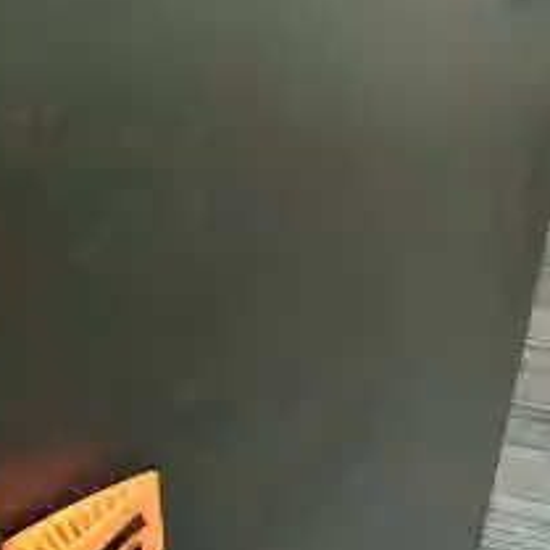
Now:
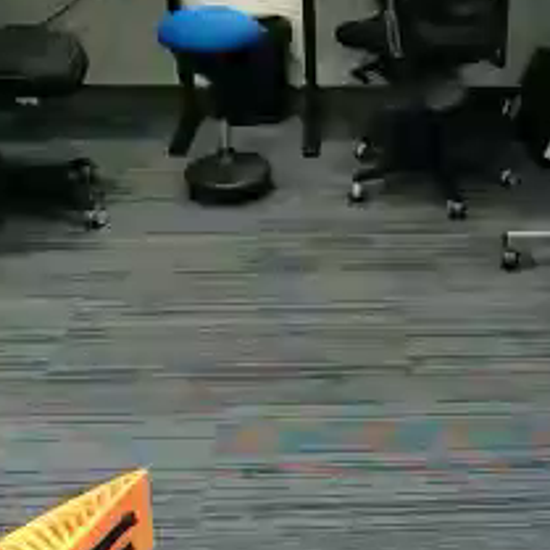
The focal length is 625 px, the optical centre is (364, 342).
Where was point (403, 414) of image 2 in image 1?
out of view
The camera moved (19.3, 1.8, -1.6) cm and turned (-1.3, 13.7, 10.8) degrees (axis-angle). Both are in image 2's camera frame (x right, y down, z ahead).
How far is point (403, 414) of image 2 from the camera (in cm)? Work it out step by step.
In image 1: out of view, so can't triangulate
Depth by eye: about 145.1 cm
